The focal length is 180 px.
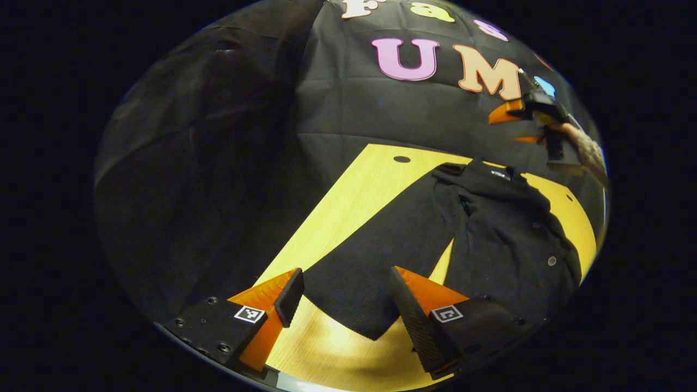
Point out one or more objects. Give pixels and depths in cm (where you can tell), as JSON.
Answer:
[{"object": "black cloth wall", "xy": [381, 114], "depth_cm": 67.2}, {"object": "wooden table", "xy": [348, 207], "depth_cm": 29.5}, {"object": "black buttoned garment", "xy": [506, 234]}]

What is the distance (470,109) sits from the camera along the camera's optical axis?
0.489 meters

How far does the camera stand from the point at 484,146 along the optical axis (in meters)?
0.544

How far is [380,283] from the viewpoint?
0.166m

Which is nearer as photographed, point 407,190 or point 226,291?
point 407,190

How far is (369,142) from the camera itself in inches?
29.89

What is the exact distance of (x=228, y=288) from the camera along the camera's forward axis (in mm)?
391

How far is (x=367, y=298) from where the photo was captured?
0.152 metres

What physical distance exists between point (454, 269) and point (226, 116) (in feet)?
2.006

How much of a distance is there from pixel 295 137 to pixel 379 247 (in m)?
0.744

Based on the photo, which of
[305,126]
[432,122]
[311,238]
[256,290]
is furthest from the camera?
[305,126]

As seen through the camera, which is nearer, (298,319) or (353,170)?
(298,319)

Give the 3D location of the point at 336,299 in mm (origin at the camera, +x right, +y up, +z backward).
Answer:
(-13, -119, -152)

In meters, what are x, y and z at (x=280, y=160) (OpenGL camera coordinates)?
(-0.289, 0.183, -0.668)

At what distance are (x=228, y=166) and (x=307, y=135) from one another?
0.472 metres

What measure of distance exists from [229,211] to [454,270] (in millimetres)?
561

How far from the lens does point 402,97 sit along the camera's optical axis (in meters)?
0.595

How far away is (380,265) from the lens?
0.617 ft
